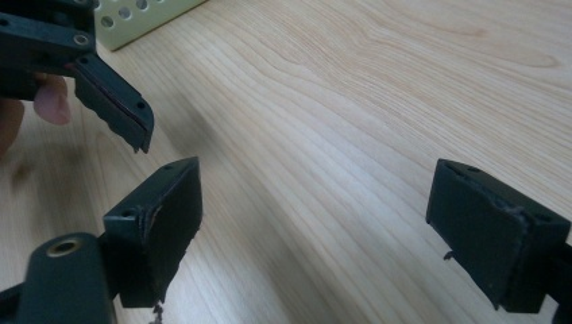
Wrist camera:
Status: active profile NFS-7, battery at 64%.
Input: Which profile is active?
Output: The active profile is NFS-7.
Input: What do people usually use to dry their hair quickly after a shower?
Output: A hair dryer
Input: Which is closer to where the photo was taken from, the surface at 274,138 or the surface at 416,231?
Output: surface at 416,231
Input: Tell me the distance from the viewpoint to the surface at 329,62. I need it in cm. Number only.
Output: 19.0
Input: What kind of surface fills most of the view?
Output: It is a light surface with a wood grain pattern.
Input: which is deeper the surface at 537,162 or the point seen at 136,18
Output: point seen at 136,18
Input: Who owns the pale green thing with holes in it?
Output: I can't tell from the photo who owns it.
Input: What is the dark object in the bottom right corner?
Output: It looks like one of the black jaws of the gripper that the camera is on.
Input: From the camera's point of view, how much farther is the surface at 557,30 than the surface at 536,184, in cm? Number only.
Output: 4.5
